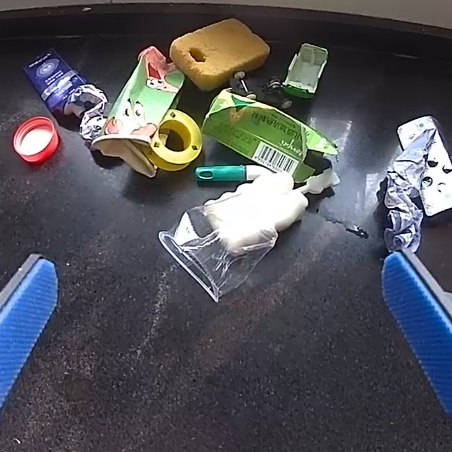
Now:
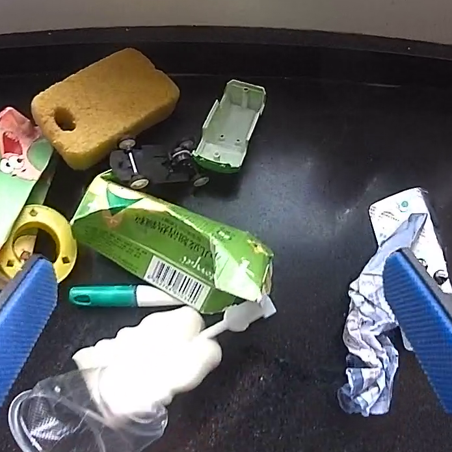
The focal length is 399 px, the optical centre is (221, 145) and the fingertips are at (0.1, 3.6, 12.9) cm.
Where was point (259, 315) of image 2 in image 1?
[329, 183]
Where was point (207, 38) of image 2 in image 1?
[287, 15]
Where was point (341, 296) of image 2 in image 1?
[381, 181]
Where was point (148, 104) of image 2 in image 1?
[251, 52]
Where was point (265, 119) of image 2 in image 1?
[327, 70]
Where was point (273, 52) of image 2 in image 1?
[332, 27]
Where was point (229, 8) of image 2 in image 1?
out of view
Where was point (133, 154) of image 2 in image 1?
[244, 81]
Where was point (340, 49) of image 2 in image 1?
[378, 28]
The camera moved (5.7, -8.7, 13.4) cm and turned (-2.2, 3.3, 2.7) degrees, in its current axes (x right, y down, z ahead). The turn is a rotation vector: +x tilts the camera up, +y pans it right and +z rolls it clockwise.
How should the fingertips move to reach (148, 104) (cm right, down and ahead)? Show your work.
In image 1: (251, 52)
Lens distortion: small
Without the rotation = (251, 52) rotated by (2.2, -3.3, -2.7) degrees = (223, 35)
Shift in x = 223 - 148 = 75 px
Pixels from centre = 223 - 221 = 2 px
Depth = (focal length * move right - pixels from centre * move ahead) / shift = (399 * 5.7 - 2 * 13.4) / 75 = (2274.3 - 26.8) / 75 = 2247.5 / 75 = 30.0 cm
Right of the camera = (x - centre x) * depth / focal length = (148 - 221) * 30.0 / 399 = -5.5 cm
Down from the camera = (y - centre y) * depth / focal length = (104 - 145) * 30.0 / 399 = -3.1 cm
Offset = (right, down, depth) - fingertips = (-5.5, -3.1, 30.0) - (0.1, 3.6, 12.9) = (-5.6, -6.7, 17.1) cm
Between the fingers? no
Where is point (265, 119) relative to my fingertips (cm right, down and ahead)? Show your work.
In image 1: (327, 70)
Lens distortion: small
Without the rotation = (327, 70) rotated by (2.2, -3.3, -2.7) degrees = (300, 51)
Shift in y = 51 - 119 = -68 px
Pixels from centre = 51 - 145 = -94 px
Depth = (focal length * move down - pixels from centre * move ahead) / shift = (399 * (-8.7) - (-94) * 13.4) / (-68) = (-3471.3 - (-1259.6)) / (-68) = -2211.7 / (-68) = 32.5 cm
Right of the camera = (x - centre x) * depth / focal length = (265 - 221) * 32.5 / 399 = 3.6 cm
Down from the camera = (y - centre y) * depth / focal length = (119 - 145) * 32.5 / 399 = -2.1 cm
Offset = (right, down, depth) - fingertips = (3.6, -2.1, 32.5) - (0.1, 3.6, 12.9) = (3.5, -5.7, 19.6) cm
Between the fingers? no
